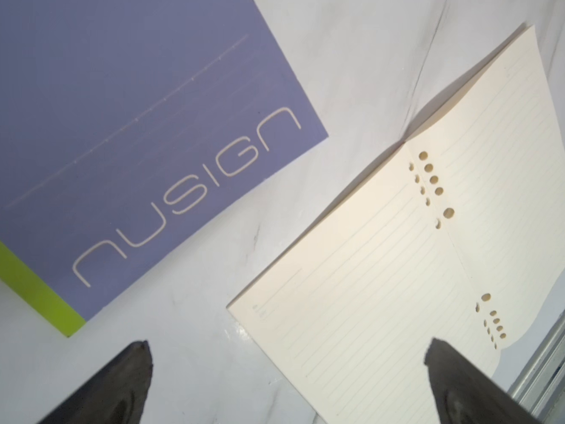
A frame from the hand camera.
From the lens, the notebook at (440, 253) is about 8.4in away.
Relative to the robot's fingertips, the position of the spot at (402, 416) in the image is lower.
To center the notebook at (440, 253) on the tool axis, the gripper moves 4.4in right and 1.7in down.
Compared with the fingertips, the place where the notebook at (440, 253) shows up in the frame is higher.
